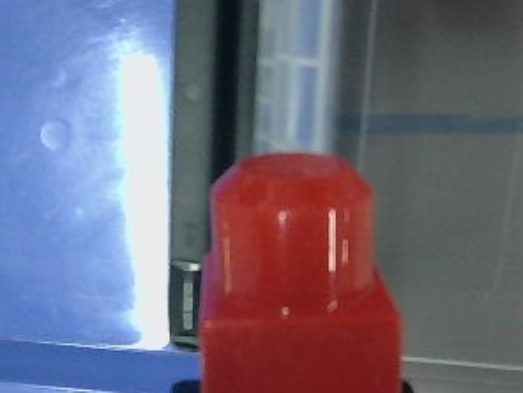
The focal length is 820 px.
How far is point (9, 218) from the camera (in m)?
0.422
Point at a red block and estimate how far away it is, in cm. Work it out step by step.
Pixel: (299, 335)
Endpoints: (202, 351), (400, 351)
Span in pixels = 400 − 202 = 198 px
Actual span ≈ 3.1 cm
Distance from the camera = focal length × actual span / span in pixels = 820 × 3.1 / 198 = 12.8 cm
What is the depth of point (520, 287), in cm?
40.9
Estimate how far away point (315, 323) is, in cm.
12.4
